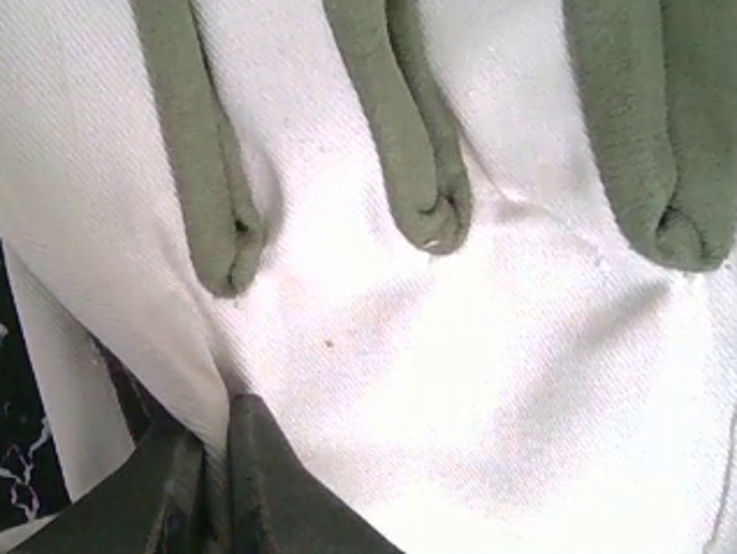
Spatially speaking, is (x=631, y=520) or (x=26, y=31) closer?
(x=26, y=31)

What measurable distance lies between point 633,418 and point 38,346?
3.99 inches

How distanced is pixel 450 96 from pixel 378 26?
1.5 cm

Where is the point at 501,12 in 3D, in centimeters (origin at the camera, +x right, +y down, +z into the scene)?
(1.9, -3.8, 13.6)

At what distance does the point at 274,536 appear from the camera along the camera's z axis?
0.281ft

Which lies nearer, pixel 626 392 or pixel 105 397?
pixel 105 397

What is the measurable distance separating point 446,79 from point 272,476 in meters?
0.066

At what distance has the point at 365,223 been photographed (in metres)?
0.143

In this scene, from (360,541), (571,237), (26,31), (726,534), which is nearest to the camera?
(360,541)

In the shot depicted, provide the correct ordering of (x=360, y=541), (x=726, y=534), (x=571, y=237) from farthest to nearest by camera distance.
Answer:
(x=726, y=534)
(x=571, y=237)
(x=360, y=541)

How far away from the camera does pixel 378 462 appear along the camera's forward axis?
0.154m

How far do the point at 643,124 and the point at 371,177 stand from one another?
3.9cm

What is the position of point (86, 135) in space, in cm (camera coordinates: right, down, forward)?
(-4.1, -2.1, 12.8)

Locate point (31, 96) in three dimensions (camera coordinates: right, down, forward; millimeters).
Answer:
(-48, -26, 125)

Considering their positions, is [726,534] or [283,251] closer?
[283,251]

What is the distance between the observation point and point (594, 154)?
0.469 feet

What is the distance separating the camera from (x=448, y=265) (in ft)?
0.488

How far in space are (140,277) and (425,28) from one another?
56mm

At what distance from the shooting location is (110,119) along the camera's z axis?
0.421 feet

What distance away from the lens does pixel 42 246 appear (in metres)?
0.129

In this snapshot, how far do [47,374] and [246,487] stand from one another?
0.053 m

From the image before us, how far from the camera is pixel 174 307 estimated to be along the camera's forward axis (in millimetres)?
137

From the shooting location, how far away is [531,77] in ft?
0.454
